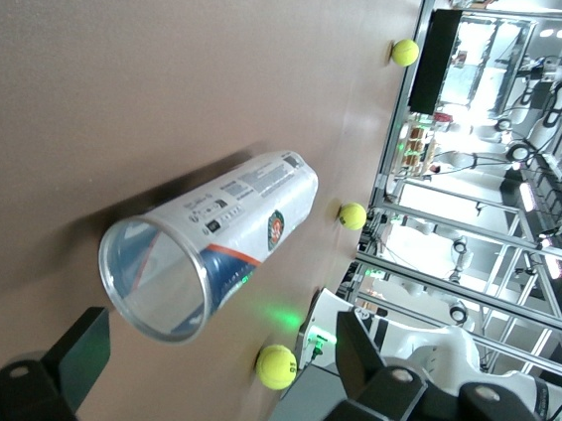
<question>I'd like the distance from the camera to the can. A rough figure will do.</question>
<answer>222 mm</answer>
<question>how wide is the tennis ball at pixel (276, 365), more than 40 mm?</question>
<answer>yes</answer>
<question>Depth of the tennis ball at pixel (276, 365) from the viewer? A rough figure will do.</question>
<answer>610 mm</answer>
